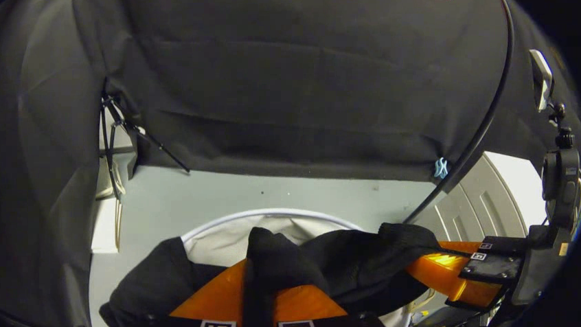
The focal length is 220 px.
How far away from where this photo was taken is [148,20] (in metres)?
0.448

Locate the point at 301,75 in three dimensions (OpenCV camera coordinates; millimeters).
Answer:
(41, -313, 641)

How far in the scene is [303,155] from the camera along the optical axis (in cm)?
88.0

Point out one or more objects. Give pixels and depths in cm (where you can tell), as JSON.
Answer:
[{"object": "white hamper", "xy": [265, 214]}, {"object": "grey floor", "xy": [232, 196], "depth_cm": 81.9}, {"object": "black clothes", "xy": [341, 258]}]

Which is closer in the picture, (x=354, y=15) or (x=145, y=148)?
(x=354, y=15)

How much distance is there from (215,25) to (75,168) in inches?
27.76

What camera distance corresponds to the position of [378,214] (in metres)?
0.897

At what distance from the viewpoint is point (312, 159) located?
89.5 centimetres

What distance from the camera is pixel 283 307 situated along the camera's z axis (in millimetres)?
85

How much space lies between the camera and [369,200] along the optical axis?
3.097 ft

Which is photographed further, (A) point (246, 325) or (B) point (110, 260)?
(B) point (110, 260)

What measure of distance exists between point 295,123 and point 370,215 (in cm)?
54.2

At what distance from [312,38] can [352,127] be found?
0.391 meters

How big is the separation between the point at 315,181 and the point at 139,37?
0.954 m

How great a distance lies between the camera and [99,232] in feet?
1.732

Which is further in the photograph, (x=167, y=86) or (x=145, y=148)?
(x=145, y=148)

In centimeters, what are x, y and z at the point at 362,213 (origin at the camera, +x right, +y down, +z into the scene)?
(31.3, 23.8, 88.7)

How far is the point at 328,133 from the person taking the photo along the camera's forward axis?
808 millimetres
